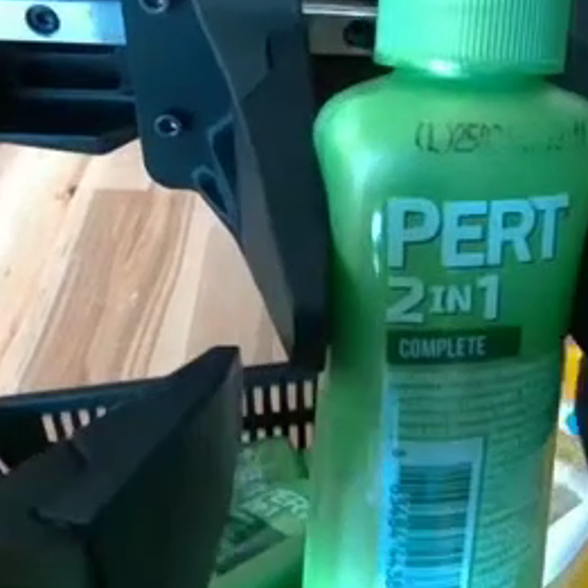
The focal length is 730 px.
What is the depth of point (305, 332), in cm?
8.7
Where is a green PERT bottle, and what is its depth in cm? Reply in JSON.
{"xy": [460, 147], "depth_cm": 8.1}
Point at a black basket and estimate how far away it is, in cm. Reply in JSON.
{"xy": [30, 420], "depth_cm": 28.3}
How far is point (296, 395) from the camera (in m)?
0.301
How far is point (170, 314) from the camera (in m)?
0.393
